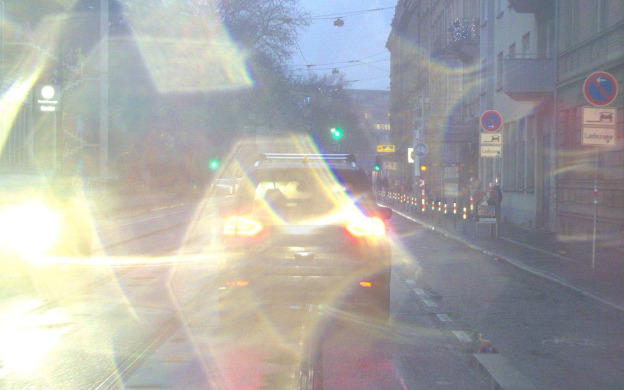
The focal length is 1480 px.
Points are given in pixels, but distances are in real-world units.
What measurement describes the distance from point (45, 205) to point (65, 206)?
308 millimetres

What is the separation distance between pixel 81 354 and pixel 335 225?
10.7 feet

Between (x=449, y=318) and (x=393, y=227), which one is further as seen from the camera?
(x=449, y=318)

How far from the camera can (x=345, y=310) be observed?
14742 mm

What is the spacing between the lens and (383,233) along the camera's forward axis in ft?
49.0

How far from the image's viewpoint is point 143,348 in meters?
14.5

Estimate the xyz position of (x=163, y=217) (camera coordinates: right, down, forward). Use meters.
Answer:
(-1.47, 0.22, 14.68)

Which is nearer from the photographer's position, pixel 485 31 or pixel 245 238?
pixel 245 238

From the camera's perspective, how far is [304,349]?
14.8 m

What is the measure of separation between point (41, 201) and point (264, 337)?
6.67m

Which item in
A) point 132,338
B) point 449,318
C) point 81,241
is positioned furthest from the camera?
point 81,241

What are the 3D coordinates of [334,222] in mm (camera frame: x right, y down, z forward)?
(226, 270, 14762)

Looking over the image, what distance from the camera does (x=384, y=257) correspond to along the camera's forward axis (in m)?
14.8

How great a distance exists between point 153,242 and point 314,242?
1.59 metres

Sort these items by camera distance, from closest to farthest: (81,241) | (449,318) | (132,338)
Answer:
(132,338) < (449,318) < (81,241)

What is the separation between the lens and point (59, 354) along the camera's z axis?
12.5 meters

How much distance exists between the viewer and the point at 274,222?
1477 centimetres

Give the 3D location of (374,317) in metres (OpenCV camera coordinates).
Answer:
(0.63, 1.21, 14.83)

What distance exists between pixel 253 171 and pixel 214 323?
1544 millimetres

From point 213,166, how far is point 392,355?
8.47ft

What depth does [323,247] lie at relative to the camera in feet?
48.3

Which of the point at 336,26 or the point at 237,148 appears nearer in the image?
the point at 237,148

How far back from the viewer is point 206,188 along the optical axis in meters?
14.8
